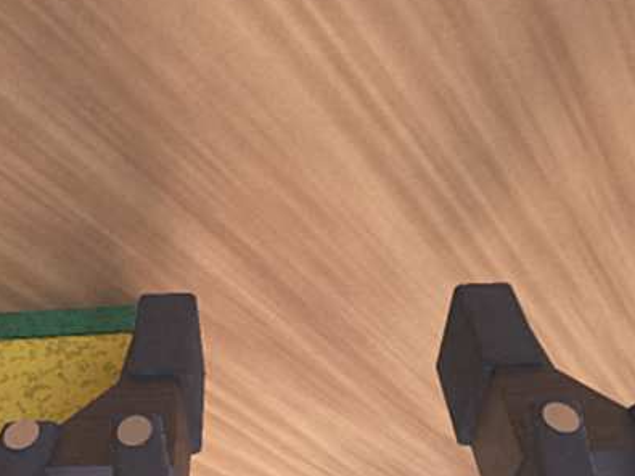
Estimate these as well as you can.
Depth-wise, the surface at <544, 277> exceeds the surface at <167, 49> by 48 millimetres.
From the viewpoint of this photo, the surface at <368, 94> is 101 millimetres away.
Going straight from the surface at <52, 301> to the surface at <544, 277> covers 98 millimetres.
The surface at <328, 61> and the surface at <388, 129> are 16 millimetres apart.
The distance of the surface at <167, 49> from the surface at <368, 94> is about 31 millimetres.
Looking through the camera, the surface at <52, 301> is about 123 millimetres away.
